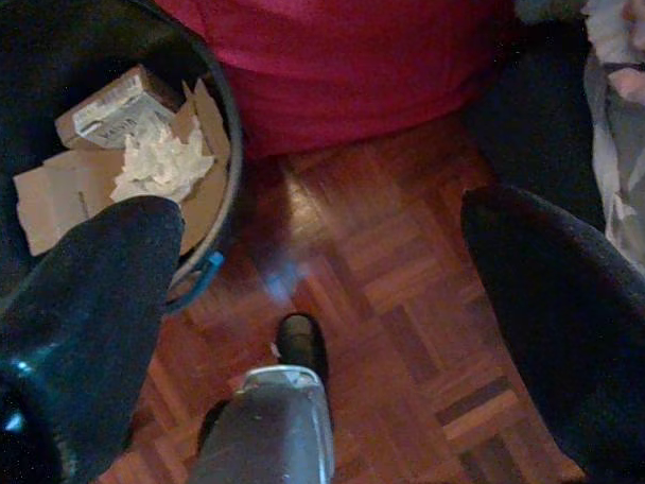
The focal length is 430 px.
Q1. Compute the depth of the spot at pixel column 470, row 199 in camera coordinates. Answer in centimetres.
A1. 9.7 cm

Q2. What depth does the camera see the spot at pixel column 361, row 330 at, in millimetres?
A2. 639 mm

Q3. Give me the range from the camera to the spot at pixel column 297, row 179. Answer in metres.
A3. 0.637 m

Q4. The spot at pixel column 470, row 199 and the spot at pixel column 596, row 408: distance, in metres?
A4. 0.049 m

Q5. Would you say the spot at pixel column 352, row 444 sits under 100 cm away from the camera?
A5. Yes

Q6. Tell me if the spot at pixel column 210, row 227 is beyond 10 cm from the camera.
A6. Yes

